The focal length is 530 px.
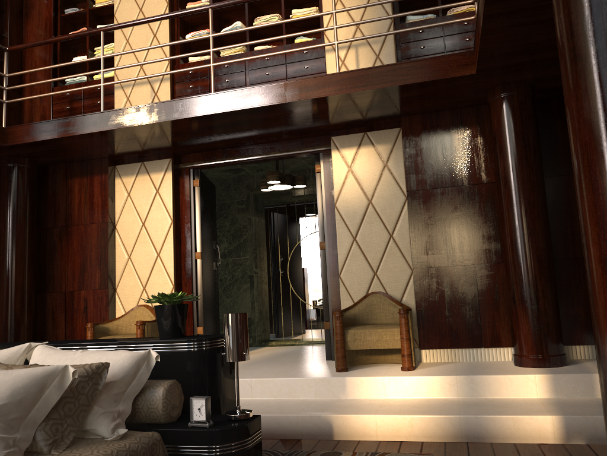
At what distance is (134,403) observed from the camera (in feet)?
6.46

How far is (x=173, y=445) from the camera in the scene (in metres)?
1.87

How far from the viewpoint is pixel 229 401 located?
2.26 m

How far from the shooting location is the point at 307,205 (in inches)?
254

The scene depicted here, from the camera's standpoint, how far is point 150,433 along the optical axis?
1809mm

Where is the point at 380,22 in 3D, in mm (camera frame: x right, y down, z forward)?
(650, -1738, 4449)

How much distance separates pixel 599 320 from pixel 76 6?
6074 mm

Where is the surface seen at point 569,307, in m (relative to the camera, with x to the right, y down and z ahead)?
(1.89, 0.56, 3.74)

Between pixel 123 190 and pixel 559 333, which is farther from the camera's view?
pixel 123 190

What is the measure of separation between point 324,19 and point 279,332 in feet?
11.8

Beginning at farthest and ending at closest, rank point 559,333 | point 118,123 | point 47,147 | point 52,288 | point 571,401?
point 52,288 > point 47,147 > point 118,123 > point 559,333 > point 571,401

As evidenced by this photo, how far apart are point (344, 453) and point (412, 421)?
44 cm

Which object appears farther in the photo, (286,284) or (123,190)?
(286,284)

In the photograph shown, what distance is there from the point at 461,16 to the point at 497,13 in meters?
1.78

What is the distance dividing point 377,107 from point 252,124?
1.00m

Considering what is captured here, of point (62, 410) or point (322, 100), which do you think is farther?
point (322, 100)

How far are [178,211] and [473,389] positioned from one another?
2.97m

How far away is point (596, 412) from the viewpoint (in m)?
2.72

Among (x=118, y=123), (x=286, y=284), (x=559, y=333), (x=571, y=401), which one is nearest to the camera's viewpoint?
(x=571, y=401)

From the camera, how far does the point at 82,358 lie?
6.51 ft

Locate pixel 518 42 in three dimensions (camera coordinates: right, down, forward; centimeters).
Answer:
(125, -107, 305)

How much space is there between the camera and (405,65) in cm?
359

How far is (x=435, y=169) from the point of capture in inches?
161
